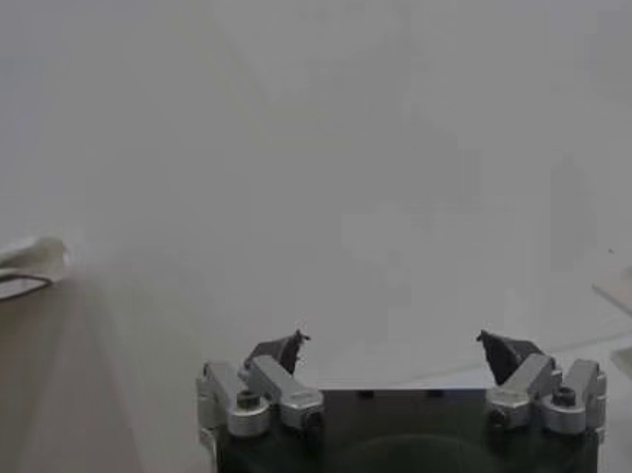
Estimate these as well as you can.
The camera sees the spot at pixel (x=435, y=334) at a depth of 696mm.
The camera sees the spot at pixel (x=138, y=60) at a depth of 649mm.
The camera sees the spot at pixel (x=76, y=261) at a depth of 701mm.
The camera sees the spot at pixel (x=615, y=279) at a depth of 332mm.
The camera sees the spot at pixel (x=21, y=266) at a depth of 629mm.
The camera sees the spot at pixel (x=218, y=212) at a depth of 678mm.
